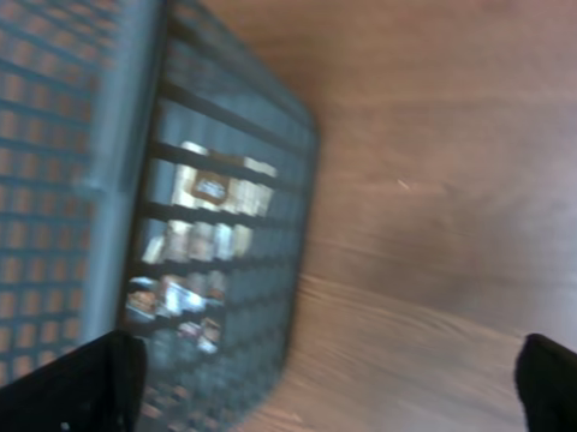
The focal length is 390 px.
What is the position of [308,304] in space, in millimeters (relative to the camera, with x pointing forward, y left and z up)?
(448, -24, -101)

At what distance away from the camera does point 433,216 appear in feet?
1.242

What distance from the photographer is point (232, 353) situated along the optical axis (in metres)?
0.340

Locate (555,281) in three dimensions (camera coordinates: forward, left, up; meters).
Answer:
(0.317, -0.232, -0.057)

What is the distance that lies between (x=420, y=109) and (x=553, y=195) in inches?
5.95

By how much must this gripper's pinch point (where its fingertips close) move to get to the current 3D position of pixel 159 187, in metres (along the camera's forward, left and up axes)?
(0.130, 0.079, 0.050)

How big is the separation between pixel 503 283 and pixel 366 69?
26.8 centimetres

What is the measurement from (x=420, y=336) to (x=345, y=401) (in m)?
0.112

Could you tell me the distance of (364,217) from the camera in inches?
16.46

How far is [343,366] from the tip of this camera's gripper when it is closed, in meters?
0.353

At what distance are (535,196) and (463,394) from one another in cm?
19.5

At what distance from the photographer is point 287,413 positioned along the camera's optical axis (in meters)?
0.451

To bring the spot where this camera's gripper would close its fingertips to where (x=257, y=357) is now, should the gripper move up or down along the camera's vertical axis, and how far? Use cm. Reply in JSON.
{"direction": "down", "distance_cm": 10.4}

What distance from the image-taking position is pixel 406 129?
0.400 m

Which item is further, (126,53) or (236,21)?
(236,21)

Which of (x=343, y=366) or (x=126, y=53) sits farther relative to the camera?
(x=343, y=366)

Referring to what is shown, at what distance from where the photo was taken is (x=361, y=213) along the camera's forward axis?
42.1cm

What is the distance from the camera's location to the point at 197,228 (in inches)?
10.55

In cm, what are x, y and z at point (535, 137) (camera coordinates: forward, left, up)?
(33.4, -22.4, 7.2)

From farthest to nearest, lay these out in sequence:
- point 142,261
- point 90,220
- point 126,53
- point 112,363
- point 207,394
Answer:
1. point 90,220
2. point 207,394
3. point 142,261
4. point 126,53
5. point 112,363

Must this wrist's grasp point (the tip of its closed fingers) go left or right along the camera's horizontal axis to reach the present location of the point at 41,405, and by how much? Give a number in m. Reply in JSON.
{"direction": "left", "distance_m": 0.049}

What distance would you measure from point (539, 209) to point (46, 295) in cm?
51.5

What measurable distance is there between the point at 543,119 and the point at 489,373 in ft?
0.777

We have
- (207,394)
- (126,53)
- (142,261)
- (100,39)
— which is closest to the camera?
(126,53)

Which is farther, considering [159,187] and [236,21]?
[236,21]

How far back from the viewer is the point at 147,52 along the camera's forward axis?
0.204 m

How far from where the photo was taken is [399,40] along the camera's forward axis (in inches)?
16.22
